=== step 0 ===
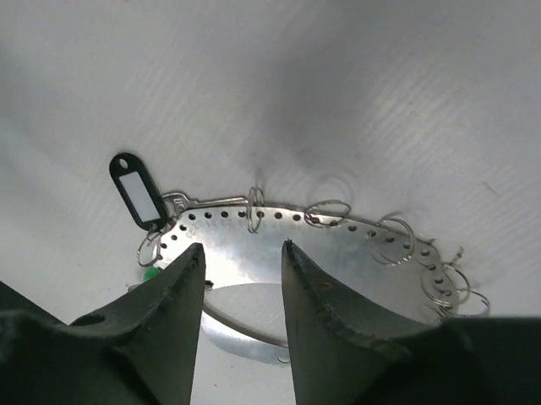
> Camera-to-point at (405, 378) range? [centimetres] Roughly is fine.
4 centimeters
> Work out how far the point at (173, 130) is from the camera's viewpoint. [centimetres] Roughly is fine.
18 centimeters
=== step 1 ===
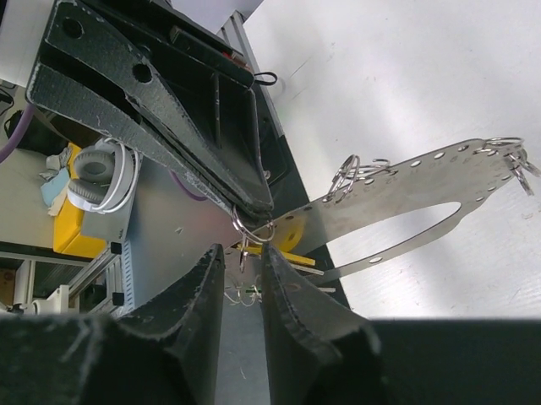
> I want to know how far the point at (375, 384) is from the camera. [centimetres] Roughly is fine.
3 centimeters
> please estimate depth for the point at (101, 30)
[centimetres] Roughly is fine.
15 centimeters
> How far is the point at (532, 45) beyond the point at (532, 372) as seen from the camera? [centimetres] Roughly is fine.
32 centimeters
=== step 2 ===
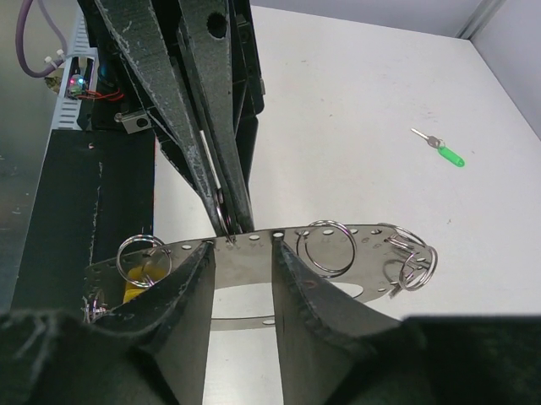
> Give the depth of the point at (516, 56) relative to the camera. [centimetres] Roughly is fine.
78 centimeters
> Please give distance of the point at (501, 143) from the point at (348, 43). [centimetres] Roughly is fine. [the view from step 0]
8 centimeters
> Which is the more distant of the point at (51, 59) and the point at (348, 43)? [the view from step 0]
The point at (51, 59)
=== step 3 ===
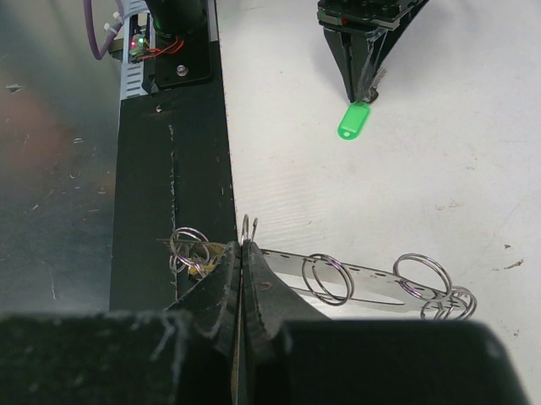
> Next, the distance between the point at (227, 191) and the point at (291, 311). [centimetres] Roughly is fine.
30 centimeters
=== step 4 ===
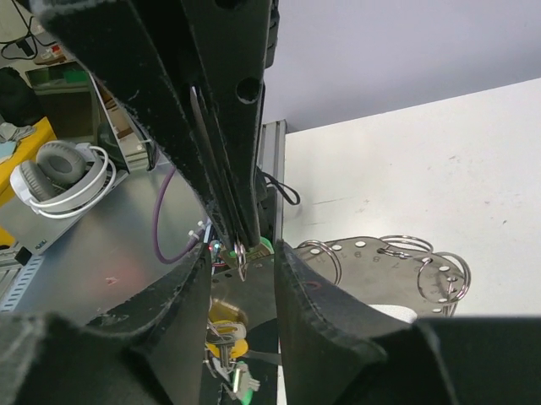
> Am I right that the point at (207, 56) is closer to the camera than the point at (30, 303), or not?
Yes
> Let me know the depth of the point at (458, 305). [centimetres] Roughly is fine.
39 centimeters
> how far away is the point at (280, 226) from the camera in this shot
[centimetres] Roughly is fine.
54 centimeters
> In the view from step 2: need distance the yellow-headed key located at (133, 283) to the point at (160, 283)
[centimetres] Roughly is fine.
6 centimeters
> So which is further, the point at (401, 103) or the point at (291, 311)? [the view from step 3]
The point at (401, 103)
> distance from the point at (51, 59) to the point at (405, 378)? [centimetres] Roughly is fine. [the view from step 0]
20 centimeters
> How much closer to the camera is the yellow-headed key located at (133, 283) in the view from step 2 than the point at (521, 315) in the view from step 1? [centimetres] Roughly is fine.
16 centimeters
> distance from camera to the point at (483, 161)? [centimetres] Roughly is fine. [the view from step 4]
53 centimeters
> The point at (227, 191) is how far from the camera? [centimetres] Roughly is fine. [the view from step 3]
37 centimeters
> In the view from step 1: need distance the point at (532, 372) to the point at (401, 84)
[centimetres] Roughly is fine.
45 centimeters
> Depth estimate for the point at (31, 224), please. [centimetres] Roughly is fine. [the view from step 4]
72 centimeters
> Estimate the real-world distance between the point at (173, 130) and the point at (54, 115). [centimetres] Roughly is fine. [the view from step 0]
7 centimeters
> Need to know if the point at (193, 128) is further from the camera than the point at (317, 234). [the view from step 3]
Yes
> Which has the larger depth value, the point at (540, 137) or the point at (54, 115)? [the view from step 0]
The point at (54, 115)
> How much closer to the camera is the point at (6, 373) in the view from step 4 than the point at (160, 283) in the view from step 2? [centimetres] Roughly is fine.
7 centimeters
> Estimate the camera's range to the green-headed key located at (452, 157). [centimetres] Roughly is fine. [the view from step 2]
61 centimeters
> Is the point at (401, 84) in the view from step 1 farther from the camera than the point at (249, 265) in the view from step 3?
Yes
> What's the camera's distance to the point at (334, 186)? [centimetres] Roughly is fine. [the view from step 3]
36 centimeters
